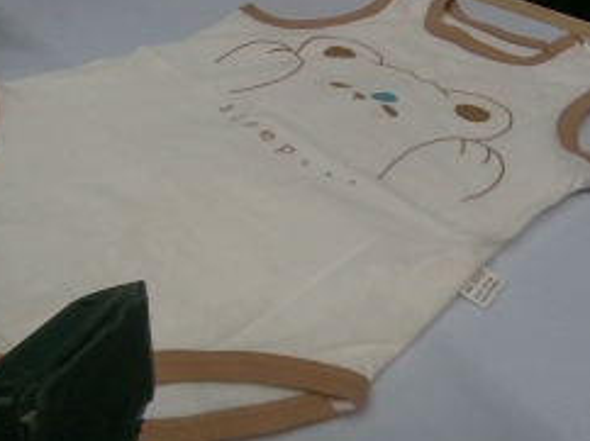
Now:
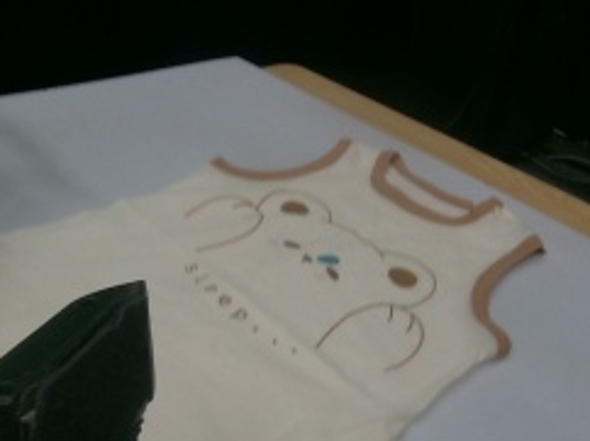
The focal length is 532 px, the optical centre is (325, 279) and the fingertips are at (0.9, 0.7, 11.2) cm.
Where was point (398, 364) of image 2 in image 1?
[478, 193]
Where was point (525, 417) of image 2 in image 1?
out of view
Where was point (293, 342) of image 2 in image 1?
[351, 174]
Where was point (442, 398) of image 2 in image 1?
[535, 225]
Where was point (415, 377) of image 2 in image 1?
[501, 205]
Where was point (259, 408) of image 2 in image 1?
[317, 236]
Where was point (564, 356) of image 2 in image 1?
out of view
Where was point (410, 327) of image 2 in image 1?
[488, 159]
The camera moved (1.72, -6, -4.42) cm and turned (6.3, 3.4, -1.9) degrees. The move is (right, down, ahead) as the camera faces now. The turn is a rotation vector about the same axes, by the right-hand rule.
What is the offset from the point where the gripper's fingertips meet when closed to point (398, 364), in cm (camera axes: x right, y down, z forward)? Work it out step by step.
In image 1: (478, 193)
Lens distortion: small
With the camera's turn undone = (478, 193) rotated by (-6.3, -3.4, 1.9) degrees = (445, 258)
Disparity in y = 258 - 364 = -106 px
Pixels from centre = 258 - 279 = -21 px
Depth = (focal length · move down - pixels from centre · move ahead) / disparity = (532 · (-6) - (-21) · (-4.42)) / (-106) = (-3192 - 92.82) / (-106) = -3284.82 / (-106) = 31.0 cm
Right of the camera = (x - centre x) · depth / focal length = (398 - 325) · 31.0 / 532 = 4.3 cm
Down from the camera = (y - centre y) · depth / focal length = (364 - 279) · 31.0 / 532 = 5.0 cm
Offset = (right, down, depth) - fingertips = (4.3, 5.0, 31.0) - (0.9, 0.7, 11.2) = (3.4, 4.3, 19.8) cm
Between the fingers? no
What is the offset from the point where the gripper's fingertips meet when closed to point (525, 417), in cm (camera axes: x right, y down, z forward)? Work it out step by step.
In image 1: out of view, so can't triangulate
Estimated depth ≈ 28.7 cm
Right of the camera = (x - centre x) · depth / focal length = (525 - 325) · 28.7 / 532 = 10.8 cm
Down from the camera = (y - centre y) · depth / focal length = (417 - 279) · 28.7 / 532 = 7.4 cm
Offset = (right, down, depth) - fingertips = (10.8, 7.4, 28.7) - (0.9, 0.7, 11.2) = (9.9, 6.7, 17.5) cm
Between the fingers? no
